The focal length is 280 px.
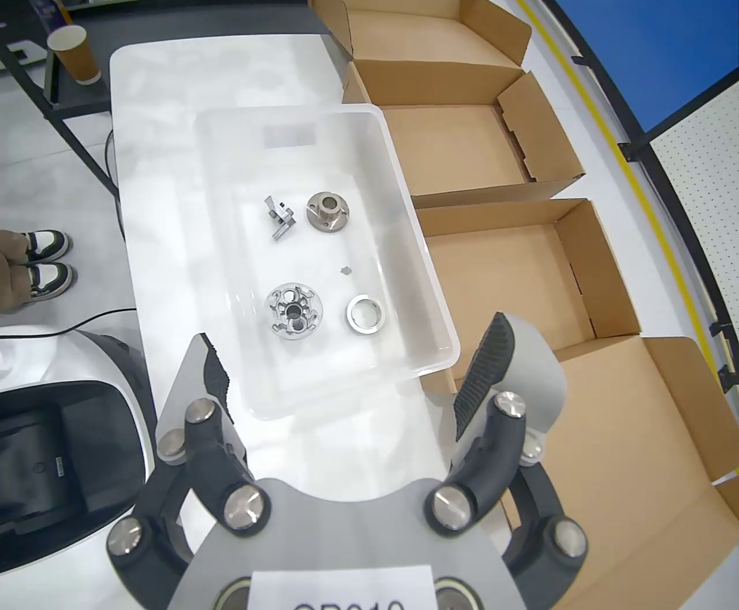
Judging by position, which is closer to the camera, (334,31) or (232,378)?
(232,378)

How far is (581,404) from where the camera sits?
294 millimetres

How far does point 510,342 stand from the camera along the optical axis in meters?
0.084

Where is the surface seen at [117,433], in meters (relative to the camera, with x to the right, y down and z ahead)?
(-0.472, 0.259, 0.512)

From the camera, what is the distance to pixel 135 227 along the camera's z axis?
0.987ft

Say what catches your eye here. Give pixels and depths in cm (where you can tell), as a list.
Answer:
- plain ring (365,314)
- flanged hub (327,212): 34.6 cm
- tray (397,173): 29.5 cm
- flat disc (295,309): 28.3 cm
- small jagged bracket (280,219): 34.2 cm

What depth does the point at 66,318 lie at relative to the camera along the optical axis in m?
0.796

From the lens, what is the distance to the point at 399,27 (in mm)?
445

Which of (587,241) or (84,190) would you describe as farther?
(84,190)

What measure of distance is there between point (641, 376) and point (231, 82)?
0.683 m

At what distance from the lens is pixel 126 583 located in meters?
0.055

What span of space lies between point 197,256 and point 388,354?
0.248 meters

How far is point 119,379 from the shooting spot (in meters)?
0.516

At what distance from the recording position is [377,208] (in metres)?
0.362

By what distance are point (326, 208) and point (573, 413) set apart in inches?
14.39

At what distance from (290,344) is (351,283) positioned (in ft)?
0.339

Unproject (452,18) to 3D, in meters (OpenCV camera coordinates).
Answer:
(0.189, -0.581, 0.526)

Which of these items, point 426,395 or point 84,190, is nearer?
point 426,395
